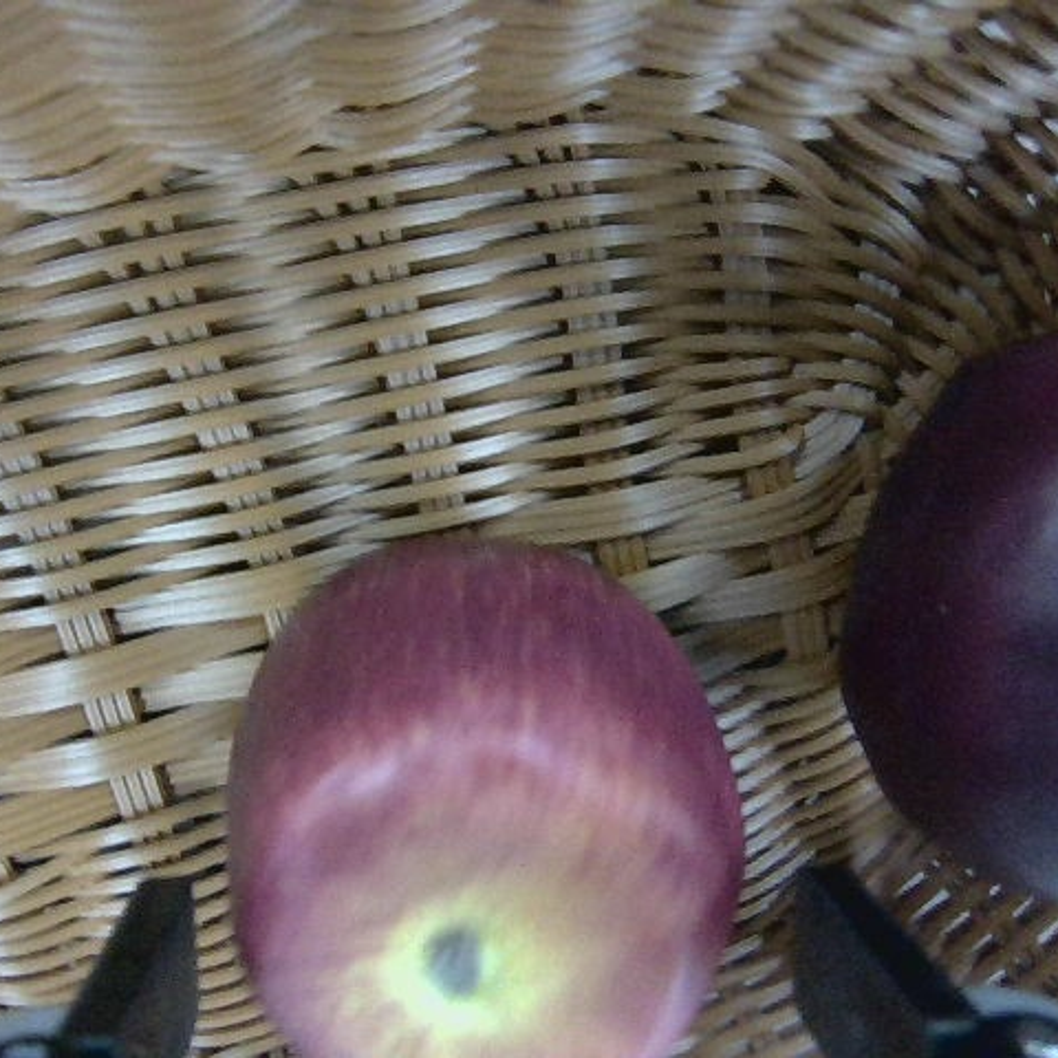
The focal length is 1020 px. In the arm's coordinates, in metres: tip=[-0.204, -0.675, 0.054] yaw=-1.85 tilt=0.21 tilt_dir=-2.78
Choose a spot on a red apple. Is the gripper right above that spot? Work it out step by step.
Red apple: pixel (486, 838)
Where the gripper would land: (490, 905)
Error right in the picture ~ -0.006 m
Error up in the picture ~ 0.029 m
Picture right, in the arm's axes = (cos(yaw), sin(yaw)) = (cos(-1.85), sin(-1.85)) = (-0.276, -0.961)
Picture up, in the arm's axes = (-sin(yaw), cos(yaw)) = (0.961, -0.276)
Move = error right * picture right + error up * picture up = -0.006 * (-0.276, -0.961) + 0.029 * (0.961, -0.276) = (0.030, -0.002) m
New position = tip + move = (-0.204, -0.675) + (0.030, -0.002) = (-0.174, -0.677) m
Length of the move = sqrt(0.030**2 + (-0.002)**2) = 0.030 m
Lined up (within 0.02 m)? 0.030 >= 0.02, so no
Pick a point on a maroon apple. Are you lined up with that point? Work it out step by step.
Maroon apple: pixel (1003, 620)
Where the gripper would land: (490, 905)
Error right in the picture ~ 0.065 m
Error up in the picture ~ 0.051 m
Picture right, in the arm's axes = (cos(yaw), sin(yaw)) = (cos(-1.85), sin(-1.85)) = (-0.276, -0.961)
Picture up, in the arm's axes = (-sin(yaw), cos(yaw)) = (0.961, -0.276)
Move = error right * picture right + error up * picture up = 0.065 * (-0.276, -0.961) + 0.051 * (0.961, -0.276) = (0.031, -0.077) m
New position = tip + move = (-0.204, -0.675) + (0.031, -0.077) = (-0.173, -0.752) m
Length of the move = sqrt(0.031**2 + (-0.077)**2) = 0.083 m
Lined up (within 0.02 m)? 0.083 >= 0.02, so no
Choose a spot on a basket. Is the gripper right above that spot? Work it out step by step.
Basket: pixel (254, 441)
Where the gripper would land: (490, 905)
Error right in the picture ~ -0.033 m
Error up in the picture ~ 0.069 m
Picture right, in the arm's axes = (cos(yaw), sin(yaw)) = (cos(-1.85), sin(-1.85)) = (-0.276, -0.961)
Picture up, in the arm's axes = (-sin(yaw), cos(yaw)) = (0.961, -0.276)
Move = error right * picture right + error up * picture up = -0.033 * (-0.276, -0.961) + 0.069 * (0.961, -0.276) = (0.075, 0.013) m
New position = tip + move = (-0.204, -0.675) + (0.075, 0.013) = (-0.129, -0.662) m
Length of the move = sqrt(0.075**2 + 0.013**2) = 0.076 m
Lined up (within 0.02 m)? 0.076 >= 0.02, so no
